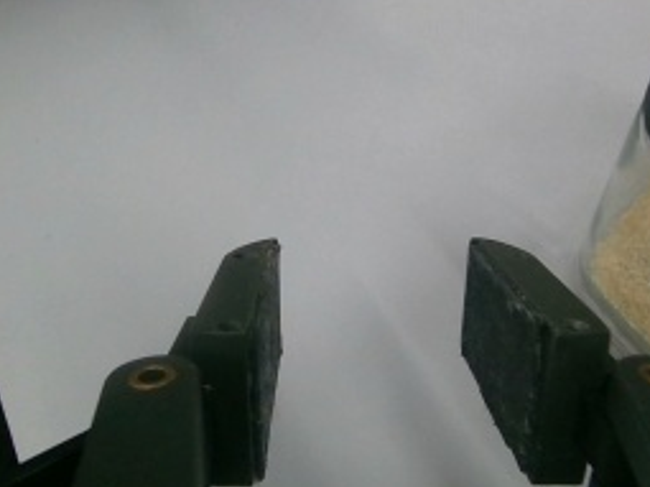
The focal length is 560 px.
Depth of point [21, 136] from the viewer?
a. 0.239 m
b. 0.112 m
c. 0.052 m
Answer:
a
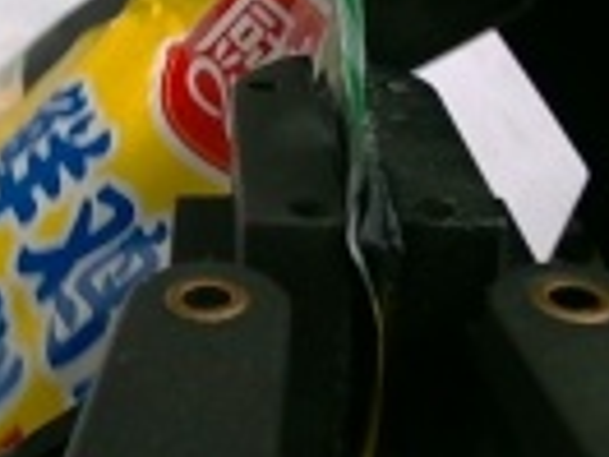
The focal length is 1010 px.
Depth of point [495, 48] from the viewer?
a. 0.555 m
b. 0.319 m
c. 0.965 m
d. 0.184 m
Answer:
a
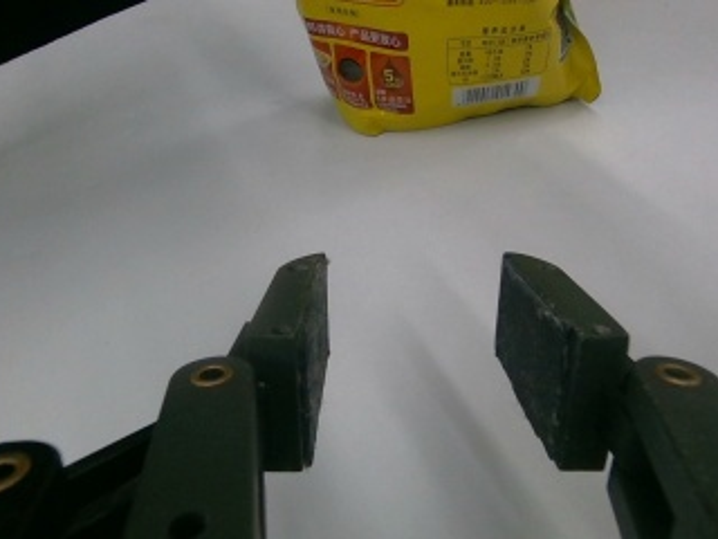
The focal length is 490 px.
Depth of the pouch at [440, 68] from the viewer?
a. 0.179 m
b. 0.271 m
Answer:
a
